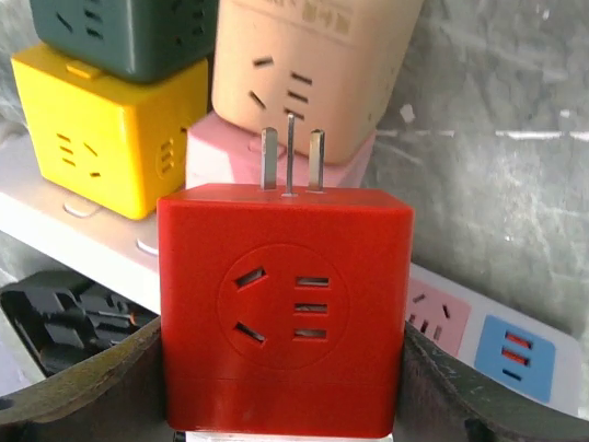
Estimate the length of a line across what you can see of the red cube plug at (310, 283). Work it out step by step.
Physical size ≈ 6.0 cm
Edges: (161, 277), (406, 287)
Size in the image = √((406 − 161)² + (287 − 277)²) = 245 px
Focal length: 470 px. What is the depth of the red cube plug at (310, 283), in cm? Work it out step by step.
Depth = focal length × physical size ÷ size in the image = 470 × 6.0 ÷ 245 = 11.5 cm
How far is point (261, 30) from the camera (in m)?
0.149
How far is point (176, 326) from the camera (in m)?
0.115
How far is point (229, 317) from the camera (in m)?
0.115
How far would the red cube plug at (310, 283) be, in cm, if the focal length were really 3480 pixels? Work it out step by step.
Depth = focal length × physical size ÷ size in the image = 3480 × 6.0 ÷ 245 = 85.2 cm
